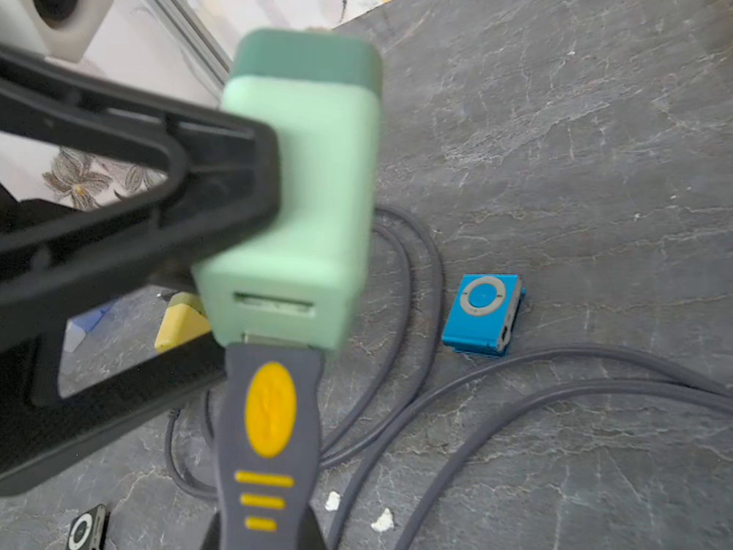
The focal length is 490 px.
closer to viewer the spot at pixel (477, 516) vs the grey USB plug near (266, 441) ... grey USB plug near (266, 441)
direct distance the spot at pixel (611, 24)–the grey USB plug near (266, 441) (cm) ... 37.5
camera depth of the spot at pixel (450, 66) (cm) ... 43.8
depth of the spot at pixel (205, 23) (cm) ... 75.1
the spot at pixel (388, 420) depth (cm) ... 26.4
Euclidean the spot at pixel (450, 66)–the spot at pixel (477, 516) (cm) ... 33.6
measured depth of the spot at pixel (611, 24) (cm) ... 36.2
